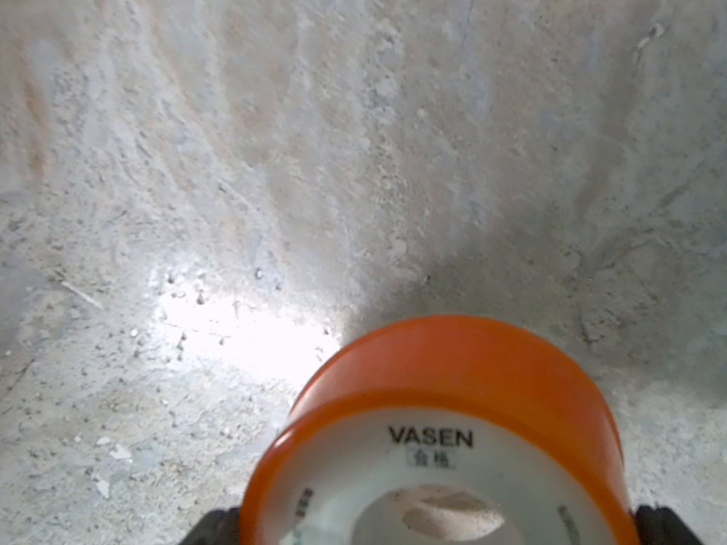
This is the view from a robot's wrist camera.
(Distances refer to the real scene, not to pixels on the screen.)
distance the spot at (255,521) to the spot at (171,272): 66 millimeters.
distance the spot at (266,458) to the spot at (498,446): 37 millimeters.
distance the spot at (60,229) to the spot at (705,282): 152 millimeters.
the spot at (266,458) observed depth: 91 millimeters.
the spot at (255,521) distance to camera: 94 millimeters.
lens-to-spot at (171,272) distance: 139 millimeters.
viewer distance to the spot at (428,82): 113 millimeters.
